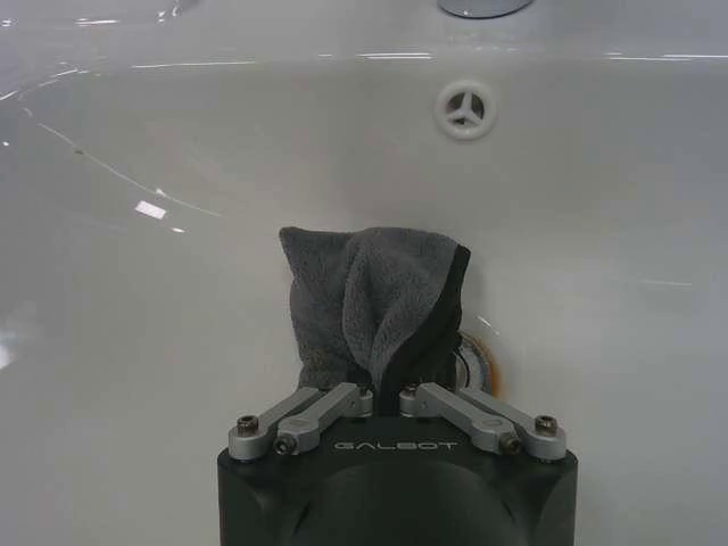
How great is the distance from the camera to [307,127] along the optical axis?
23.2cm

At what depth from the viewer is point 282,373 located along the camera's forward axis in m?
0.250

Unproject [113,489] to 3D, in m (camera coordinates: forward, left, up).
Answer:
(0.233, 0.130, -0.114)

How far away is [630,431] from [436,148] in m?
0.164

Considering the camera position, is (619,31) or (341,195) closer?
(619,31)

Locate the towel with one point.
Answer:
(374,305)

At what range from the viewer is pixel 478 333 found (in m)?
0.248

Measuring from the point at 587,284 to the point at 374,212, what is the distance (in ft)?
0.398

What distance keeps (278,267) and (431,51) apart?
0.145 metres

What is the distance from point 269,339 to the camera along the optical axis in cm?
25.8

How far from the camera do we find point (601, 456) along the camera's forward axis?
0.203 m

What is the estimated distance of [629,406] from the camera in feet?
0.690

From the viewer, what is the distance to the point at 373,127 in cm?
22.3

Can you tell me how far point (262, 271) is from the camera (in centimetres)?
26.9

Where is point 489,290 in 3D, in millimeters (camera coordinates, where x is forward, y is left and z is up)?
(252, -75, -8)

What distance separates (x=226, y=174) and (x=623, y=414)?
0.243m

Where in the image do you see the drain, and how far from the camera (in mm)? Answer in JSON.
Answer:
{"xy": [477, 358], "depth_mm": 241}

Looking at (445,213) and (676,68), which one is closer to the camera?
(676,68)
